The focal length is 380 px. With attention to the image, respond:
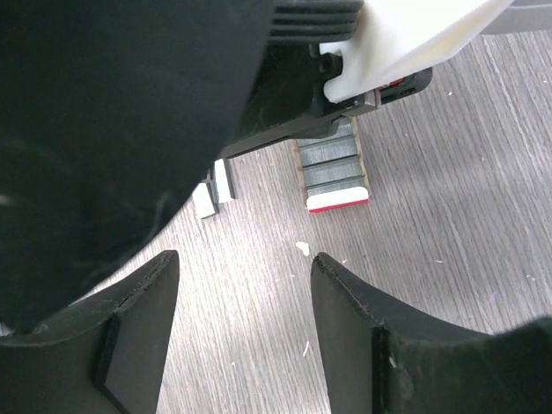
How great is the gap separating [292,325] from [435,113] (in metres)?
0.161

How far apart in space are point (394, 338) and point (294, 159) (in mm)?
198

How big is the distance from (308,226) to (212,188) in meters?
0.072

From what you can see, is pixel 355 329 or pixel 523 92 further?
pixel 523 92

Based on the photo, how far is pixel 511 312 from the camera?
224 millimetres

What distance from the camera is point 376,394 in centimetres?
7.4

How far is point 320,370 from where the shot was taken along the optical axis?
0.243 metres

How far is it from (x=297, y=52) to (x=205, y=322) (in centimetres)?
20.9

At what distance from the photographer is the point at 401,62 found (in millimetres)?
77

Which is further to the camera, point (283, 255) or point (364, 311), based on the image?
point (283, 255)

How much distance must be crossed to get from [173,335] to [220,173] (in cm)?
12.0

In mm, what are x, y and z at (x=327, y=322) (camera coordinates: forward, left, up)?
(118, -16, -36)

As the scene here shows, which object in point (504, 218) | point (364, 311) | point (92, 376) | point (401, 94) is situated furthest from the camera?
point (504, 218)

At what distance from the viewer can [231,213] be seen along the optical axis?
0.264 m

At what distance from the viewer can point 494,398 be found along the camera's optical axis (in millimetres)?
45

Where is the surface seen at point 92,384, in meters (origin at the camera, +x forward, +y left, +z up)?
(0.066, 0.033, -0.032)

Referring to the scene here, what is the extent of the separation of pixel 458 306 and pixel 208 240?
16.3 cm

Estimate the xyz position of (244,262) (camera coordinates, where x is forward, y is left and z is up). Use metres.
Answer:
(0.259, 0.022, -0.038)

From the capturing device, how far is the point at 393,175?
0.244 meters

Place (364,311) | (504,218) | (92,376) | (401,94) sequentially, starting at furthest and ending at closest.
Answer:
(504,218) → (401,94) → (364,311) → (92,376)

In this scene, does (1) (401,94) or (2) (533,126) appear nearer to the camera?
(1) (401,94)

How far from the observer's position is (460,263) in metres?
0.232

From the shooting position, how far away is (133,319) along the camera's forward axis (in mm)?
90
